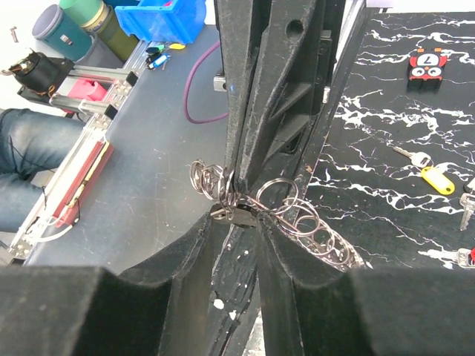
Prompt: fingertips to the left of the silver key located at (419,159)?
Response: yes

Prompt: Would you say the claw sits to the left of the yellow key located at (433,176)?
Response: yes

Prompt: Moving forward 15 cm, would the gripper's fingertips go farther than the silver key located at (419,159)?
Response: no

